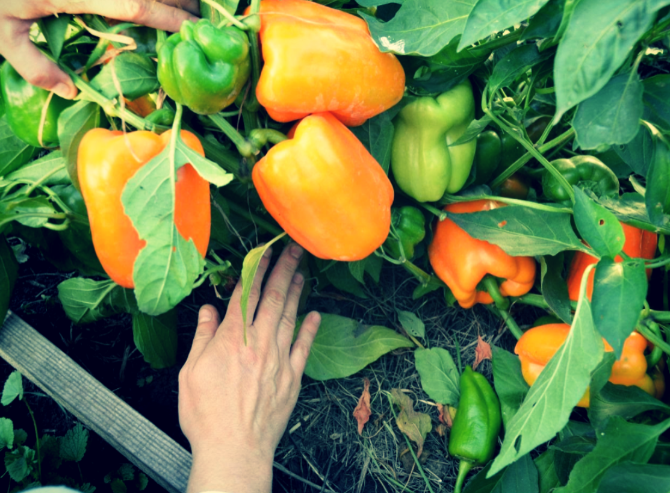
What distance separates the green bell pepper at (x=432, y=144) from the broad green leaf at (x=553, y=390)?
(a) 0.247 metres
(b) 0.163 metres
(c) 0.107 metres
Answer: a
What's the depth to the ripening pepper at (x=109, y=186)?
(a) 0.288 metres
(b) 0.585 metres
(c) 0.834 metres
(d) 0.410 metres
Answer: b
Please give distance of the ripening pepper at (x=109, y=186) from the small green pepper at (x=204, y=65).
(a) 0.213 metres
(b) 0.112 metres
(c) 0.059 metres
Answer: b
What's the camera's distance to the small green pepper at (x=204, y=65)?
(a) 1.653 metres
(b) 0.575 metres
(c) 0.975 metres
Answer: b
